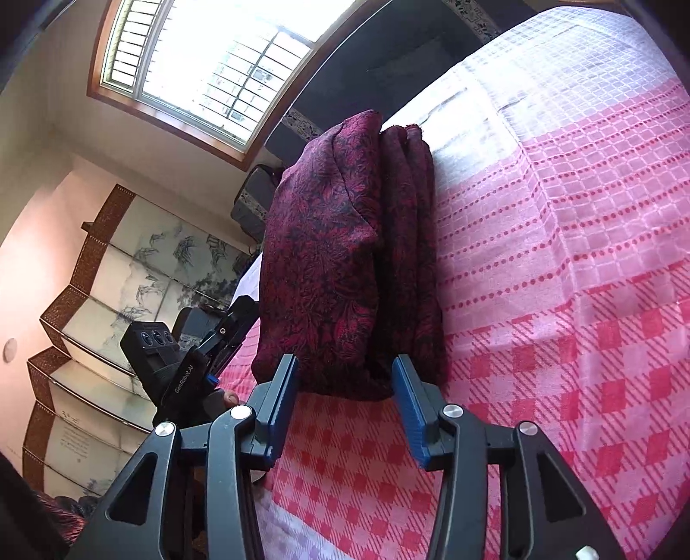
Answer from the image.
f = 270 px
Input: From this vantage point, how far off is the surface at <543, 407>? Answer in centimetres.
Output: 8.2 cm
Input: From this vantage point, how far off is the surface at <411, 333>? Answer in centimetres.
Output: 13.9 cm
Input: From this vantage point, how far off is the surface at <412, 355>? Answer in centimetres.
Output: 13.8 cm
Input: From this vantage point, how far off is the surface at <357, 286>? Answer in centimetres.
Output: 14.5 cm
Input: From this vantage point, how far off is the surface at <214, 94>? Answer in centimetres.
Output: 131.9 cm
